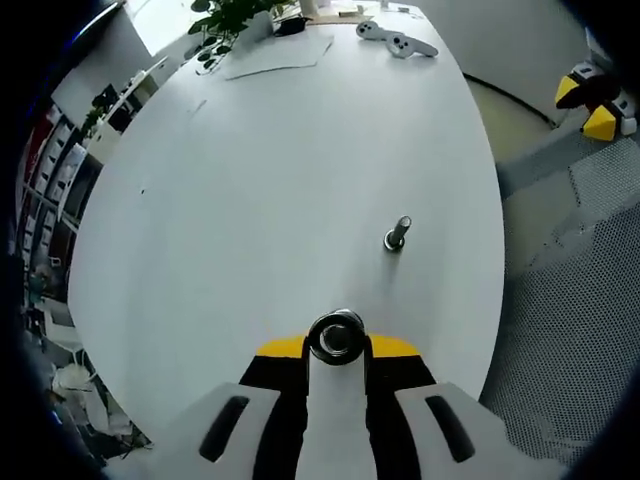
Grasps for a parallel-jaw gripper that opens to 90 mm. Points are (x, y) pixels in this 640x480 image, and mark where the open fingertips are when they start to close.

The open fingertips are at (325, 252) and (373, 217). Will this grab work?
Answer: No

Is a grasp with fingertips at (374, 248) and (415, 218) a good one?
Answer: Yes

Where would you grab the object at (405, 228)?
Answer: [[379, 217], [415, 255]]

